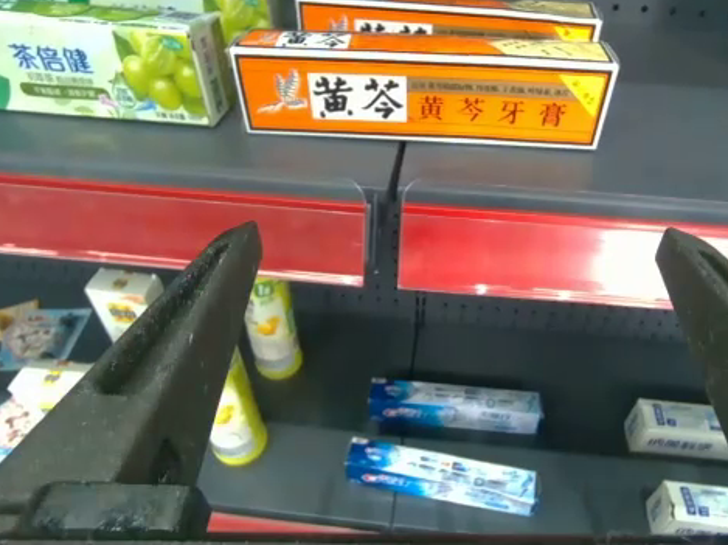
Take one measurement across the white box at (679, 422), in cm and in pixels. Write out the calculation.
Physical size ≈ 6.0 cm
Edges: (677, 454), (681, 403)
Size in the image = √((681 − 677)² + (454 − 403)²) = 51 px
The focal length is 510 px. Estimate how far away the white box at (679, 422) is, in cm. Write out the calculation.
Depth = focal length × physical size / size in the image = 510 × 6.0 / 51 = 60.0 cm
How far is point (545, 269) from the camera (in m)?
0.24
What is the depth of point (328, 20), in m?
0.31
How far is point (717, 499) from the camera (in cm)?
50.0
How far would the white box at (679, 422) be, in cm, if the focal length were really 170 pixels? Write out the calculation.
Depth = focal length × physical size / size in the image = 170 × 6.0 / 51 = 20.0 cm
